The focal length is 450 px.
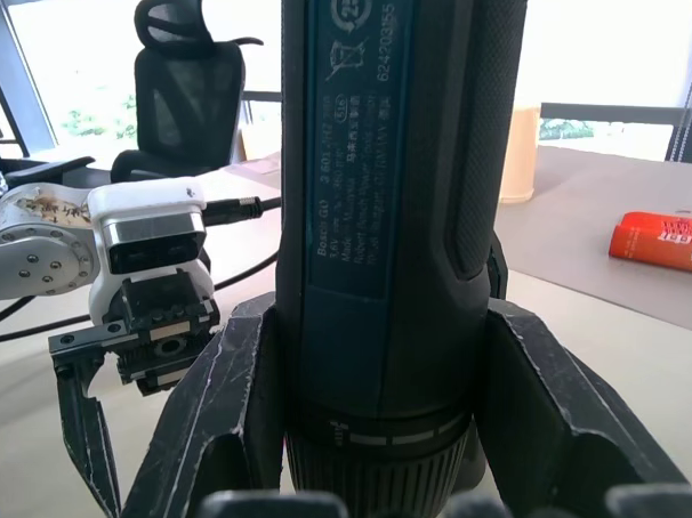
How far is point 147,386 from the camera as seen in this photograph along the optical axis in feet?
0.65

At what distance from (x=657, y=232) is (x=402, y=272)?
0.40m

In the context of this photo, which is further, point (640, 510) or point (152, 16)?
point (152, 16)

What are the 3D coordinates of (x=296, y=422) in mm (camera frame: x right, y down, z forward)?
(-9, 30, 81)

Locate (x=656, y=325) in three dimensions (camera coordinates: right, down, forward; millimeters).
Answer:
(212, 46, 304)

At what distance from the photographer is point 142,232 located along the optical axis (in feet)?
0.57

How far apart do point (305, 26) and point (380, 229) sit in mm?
30

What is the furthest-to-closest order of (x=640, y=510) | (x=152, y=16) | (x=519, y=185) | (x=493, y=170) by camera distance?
(x=152, y=16) > (x=519, y=185) > (x=493, y=170) > (x=640, y=510)

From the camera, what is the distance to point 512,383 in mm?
70

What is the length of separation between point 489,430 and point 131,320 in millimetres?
154

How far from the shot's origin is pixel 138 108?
4.771 feet

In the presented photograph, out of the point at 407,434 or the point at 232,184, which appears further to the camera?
the point at 232,184

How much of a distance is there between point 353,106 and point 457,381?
4.7 cm

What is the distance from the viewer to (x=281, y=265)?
2.92 inches

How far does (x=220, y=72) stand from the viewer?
1.26 meters

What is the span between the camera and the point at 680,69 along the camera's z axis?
29.50 inches

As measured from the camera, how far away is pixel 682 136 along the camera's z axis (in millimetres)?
784

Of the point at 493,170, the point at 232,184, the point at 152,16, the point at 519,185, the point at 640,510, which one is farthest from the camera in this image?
the point at 152,16

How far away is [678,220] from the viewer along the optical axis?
1.282 feet

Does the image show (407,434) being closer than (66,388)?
Yes

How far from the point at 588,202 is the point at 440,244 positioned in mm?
517

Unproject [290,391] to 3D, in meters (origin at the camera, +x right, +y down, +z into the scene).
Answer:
(-0.010, 0.024, 0.080)

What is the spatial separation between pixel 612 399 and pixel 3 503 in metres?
0.27
